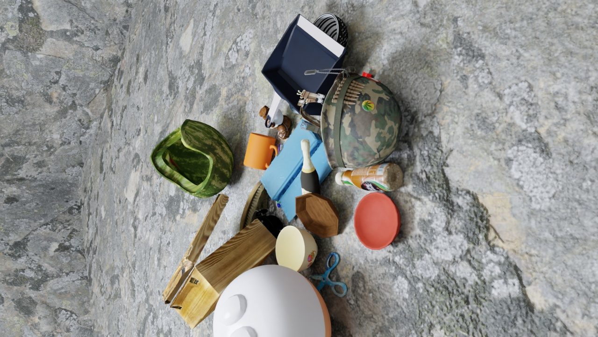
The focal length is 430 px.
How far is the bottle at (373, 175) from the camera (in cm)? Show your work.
Opposite edges: (334, 176), (403, 176)
True size ≈ 15.1 cm
Size in the image = 403 − 334 = 69 px
Depth = focal length × true size ÷ size in the image = 430 × 15.1 ÷ 69 = 94.1 cm
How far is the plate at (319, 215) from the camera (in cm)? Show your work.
Opposite edges: (317, 193), (317, 235)
True size ≈ 10.1 cm
Size in the image = 235 − 193 = 42 px
Depth = focal length × true size ÷ size in the image = 430 × 10.1 ÷ 42 = 103.4 cm
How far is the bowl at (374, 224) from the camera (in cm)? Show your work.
Opposite edges: (377, 192), (377, 250)
True size ≈ 12.3 cm
Size in the image = 250 − 192 = 58 px
Depth = focal length × true size ÷ size in the image = 430 × 12.3 ÷ 58 = 91.2 cm
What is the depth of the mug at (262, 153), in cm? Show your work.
Opposite edges: (265, 135), (257, 169)
True size ≈ 10.2 cm
Size in the image = √((265 − 257)² + (169 − 135)²) = 35 px
Depth = focal length × true size ÷ size in the image = 430 × 10.2 ÷ 35 = 125.3 cm
